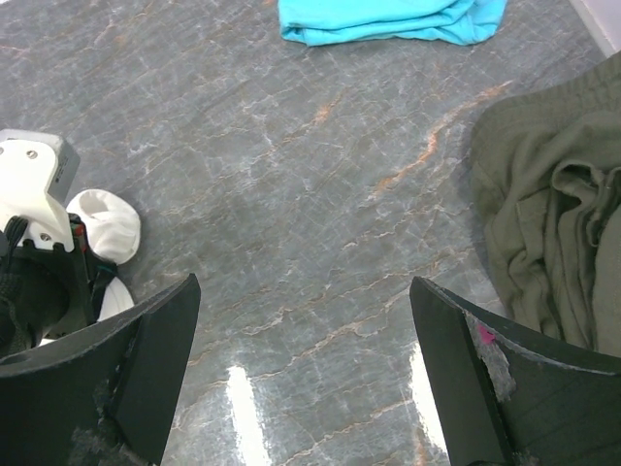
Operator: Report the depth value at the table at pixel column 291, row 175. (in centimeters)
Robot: 37.7
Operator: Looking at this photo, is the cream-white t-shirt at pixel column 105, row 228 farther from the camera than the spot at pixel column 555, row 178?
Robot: Yes.
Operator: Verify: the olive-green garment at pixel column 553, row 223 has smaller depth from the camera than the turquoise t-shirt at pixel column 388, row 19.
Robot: Yes.
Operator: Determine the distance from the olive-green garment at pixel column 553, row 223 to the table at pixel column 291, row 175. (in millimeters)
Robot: 227
